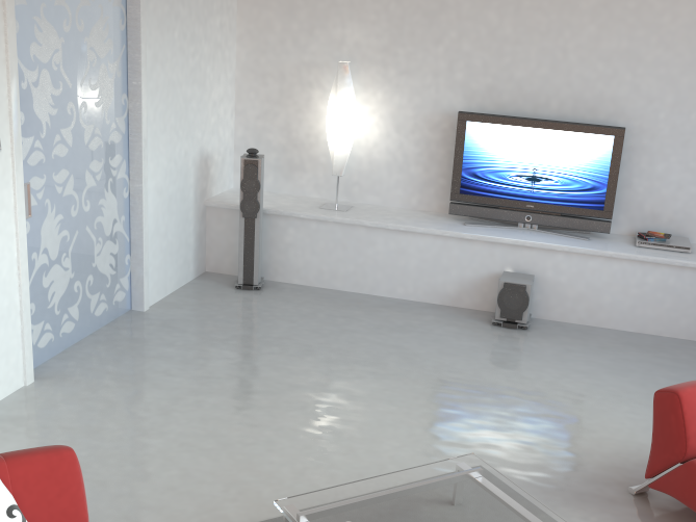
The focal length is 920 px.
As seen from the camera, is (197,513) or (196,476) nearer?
(197,513)

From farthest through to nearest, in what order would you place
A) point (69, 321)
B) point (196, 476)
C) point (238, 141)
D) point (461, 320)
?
1. point (238, 141)
2. point (461, 320)
3. point (69, 321)
4. point (196, 476)

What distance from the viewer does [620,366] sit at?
660cm

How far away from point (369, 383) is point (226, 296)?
198 centimetres

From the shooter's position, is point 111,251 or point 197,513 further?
point 111,251

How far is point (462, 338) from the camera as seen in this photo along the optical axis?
6983 millimetres

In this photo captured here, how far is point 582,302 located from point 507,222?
1015mm

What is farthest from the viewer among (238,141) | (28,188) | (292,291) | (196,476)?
(238,141)

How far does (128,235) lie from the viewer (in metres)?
7.00

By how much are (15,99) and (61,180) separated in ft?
2.77

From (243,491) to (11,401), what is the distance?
1.72m

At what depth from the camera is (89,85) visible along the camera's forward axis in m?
6.24

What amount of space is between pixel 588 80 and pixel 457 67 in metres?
1.09

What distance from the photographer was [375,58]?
26.2 ft

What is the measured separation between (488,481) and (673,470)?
39.0 inches

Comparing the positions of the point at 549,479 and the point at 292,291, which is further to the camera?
the point at 292,291

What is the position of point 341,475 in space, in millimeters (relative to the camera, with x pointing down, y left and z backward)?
(1143, 33, -4872)

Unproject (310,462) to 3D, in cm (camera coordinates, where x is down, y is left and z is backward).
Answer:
(110, 20, -500)

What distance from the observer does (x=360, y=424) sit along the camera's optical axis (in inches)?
215

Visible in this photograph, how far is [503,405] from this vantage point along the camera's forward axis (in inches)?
230

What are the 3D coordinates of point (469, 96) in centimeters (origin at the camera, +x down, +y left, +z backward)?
(-139, -103, -783)

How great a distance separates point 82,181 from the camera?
6292mm

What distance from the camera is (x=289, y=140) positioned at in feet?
27.5
